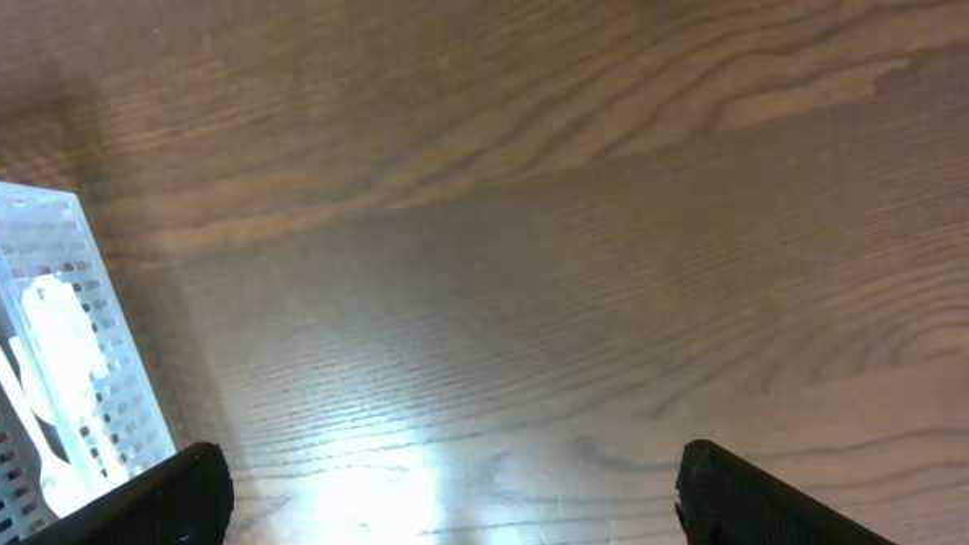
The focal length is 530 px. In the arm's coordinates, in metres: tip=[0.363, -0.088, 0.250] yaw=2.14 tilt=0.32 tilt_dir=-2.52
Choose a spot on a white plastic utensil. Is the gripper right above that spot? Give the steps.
White plastic utensil: pixel (67, 497)
Where the gripper would land: (452, 301)
Offset right in the picture ≈ -0.272 m
Offset up in the picture ≈ -0.144 m
Picture right, in the arm's axes = (cos(yaw), sin(yaw)) = (cos(2.14), sin(2.14)) = (-0.539, 0.842)
Picture up, in the arm's axes = (-sin(yaw), cos(yaw)) = (-0.842, -0.539)
Move = offset right * picture right + offset up * picture up = -0.272 * (-0.539, 0.842) + (-0.144) * (-0.842, -0.539) = (0.268, -0.151) m
Target = tip + move = (0.363, -0.088) + (0.268, -0.151) = (0.631, -0.239) m
Distance to move = sqrt(0.268^2 + (-0.151)^2) = 0.308 m
Lined up (within 0.02 m)? 0.308 >= 0.02, so no
